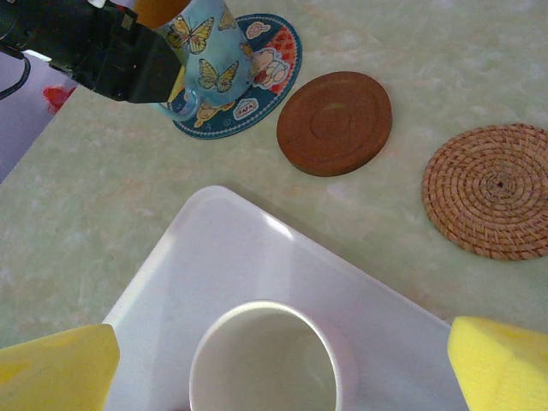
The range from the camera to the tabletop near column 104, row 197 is 412 mm.
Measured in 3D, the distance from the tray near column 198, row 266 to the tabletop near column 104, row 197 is 180 mm.
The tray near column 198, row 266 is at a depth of 320 mm.
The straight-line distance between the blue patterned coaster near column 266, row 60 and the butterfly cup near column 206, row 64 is 89 mm.
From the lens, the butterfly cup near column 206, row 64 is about 325 mm away.
